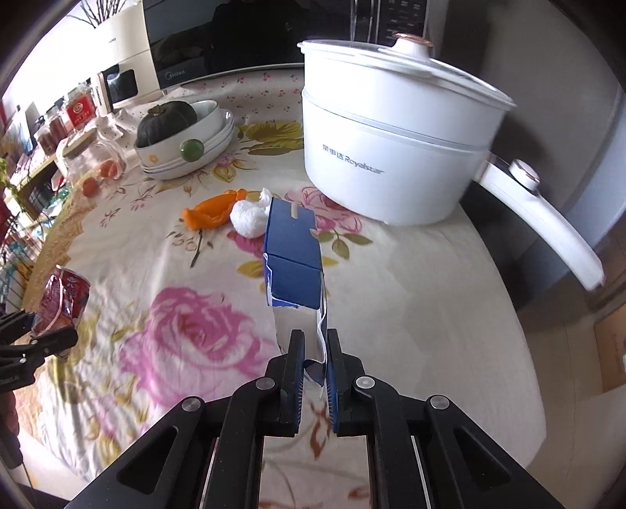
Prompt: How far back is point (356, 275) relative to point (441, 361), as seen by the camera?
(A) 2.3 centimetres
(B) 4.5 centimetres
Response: (B)

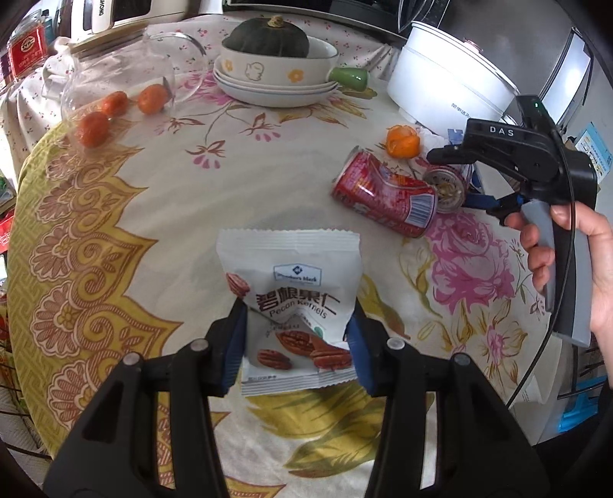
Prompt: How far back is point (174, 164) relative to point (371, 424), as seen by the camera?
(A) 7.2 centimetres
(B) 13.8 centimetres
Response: (A)

